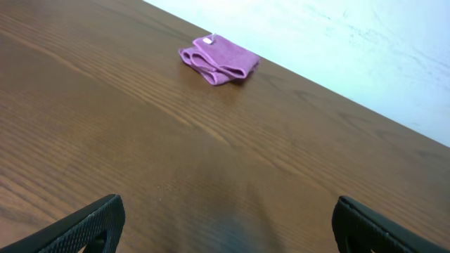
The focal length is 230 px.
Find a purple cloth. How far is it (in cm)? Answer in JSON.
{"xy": [223, 62], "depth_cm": 42.9}
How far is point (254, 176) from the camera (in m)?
0.303
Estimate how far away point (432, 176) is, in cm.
45.5
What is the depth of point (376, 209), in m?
0.336
